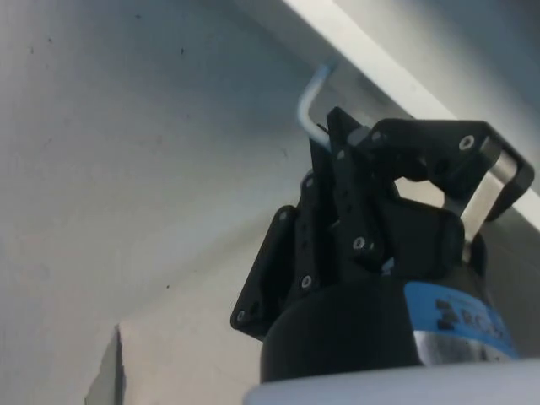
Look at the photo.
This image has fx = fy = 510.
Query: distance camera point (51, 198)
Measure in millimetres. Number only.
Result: 492
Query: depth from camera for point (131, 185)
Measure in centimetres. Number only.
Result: 50.9
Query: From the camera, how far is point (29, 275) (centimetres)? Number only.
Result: 51.4
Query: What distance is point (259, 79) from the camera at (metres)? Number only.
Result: 0.506
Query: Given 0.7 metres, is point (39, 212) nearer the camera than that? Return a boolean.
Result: true
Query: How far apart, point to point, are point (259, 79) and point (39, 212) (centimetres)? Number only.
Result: 24.7
